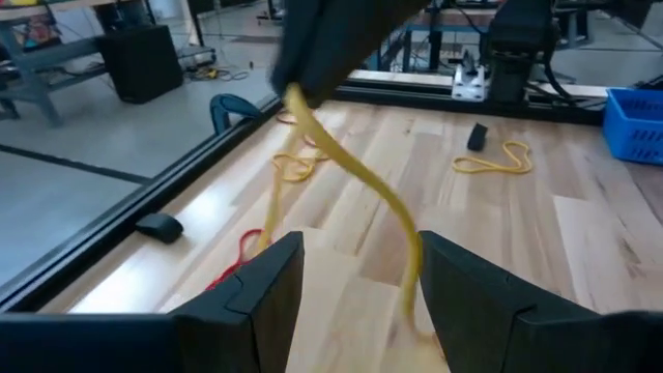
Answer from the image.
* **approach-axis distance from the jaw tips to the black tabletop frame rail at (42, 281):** 13.5 cm
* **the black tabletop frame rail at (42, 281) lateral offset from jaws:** 25.1 cm left
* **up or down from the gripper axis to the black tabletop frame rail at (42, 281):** down
